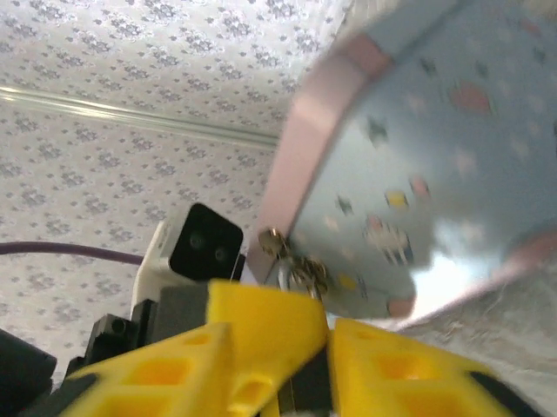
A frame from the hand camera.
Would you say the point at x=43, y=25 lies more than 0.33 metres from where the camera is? yes
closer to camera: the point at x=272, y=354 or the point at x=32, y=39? Pretty sure it's the point at x=272, y=354.
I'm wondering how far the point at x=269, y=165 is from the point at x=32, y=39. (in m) My estimate is 0.547 metres.
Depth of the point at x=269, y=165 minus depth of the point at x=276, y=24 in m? By about 0.298 metres.
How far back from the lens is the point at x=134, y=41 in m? Its depth is about 0.634 metres.
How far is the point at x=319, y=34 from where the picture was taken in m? Depth: 0.589 metres.
